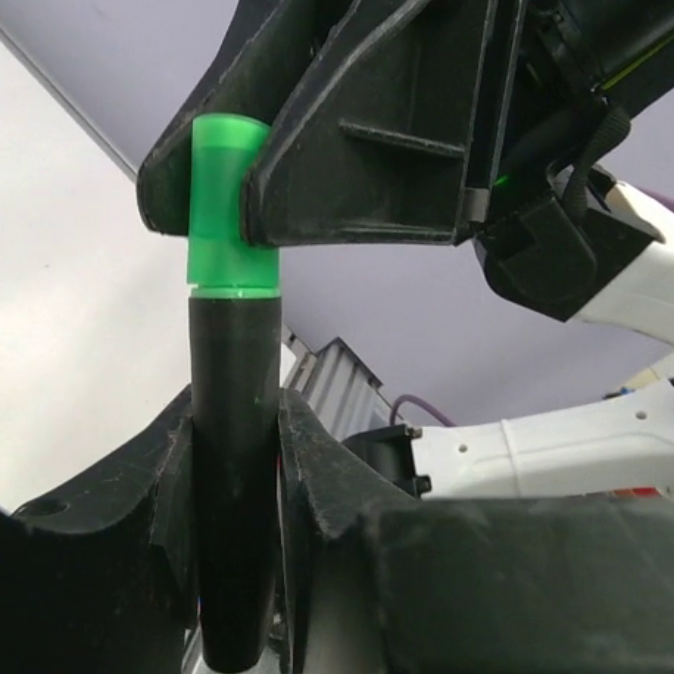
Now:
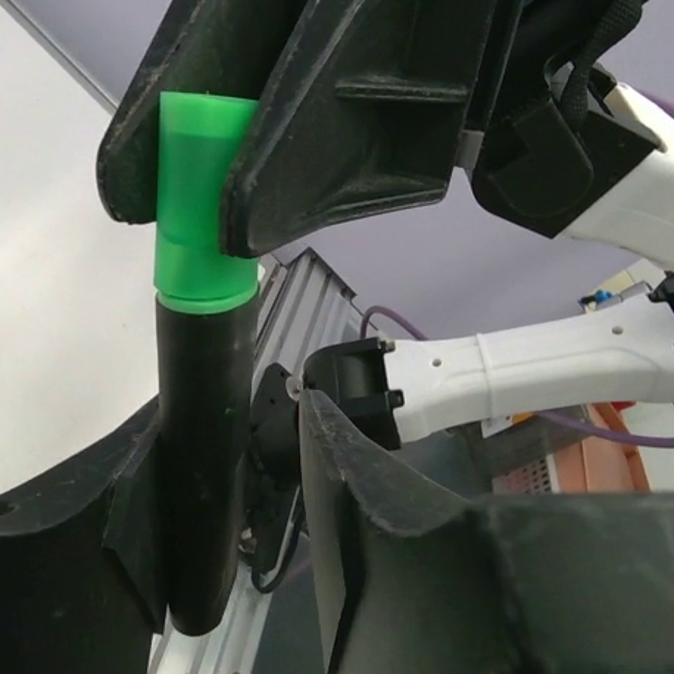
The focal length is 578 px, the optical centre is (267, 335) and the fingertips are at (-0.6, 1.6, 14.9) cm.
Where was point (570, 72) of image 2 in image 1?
[570, 174]
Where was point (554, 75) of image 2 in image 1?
[555, 177]
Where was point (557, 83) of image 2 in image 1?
[558, 183]
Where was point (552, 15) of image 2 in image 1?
[552, 127]
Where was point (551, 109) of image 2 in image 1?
[554, 206]
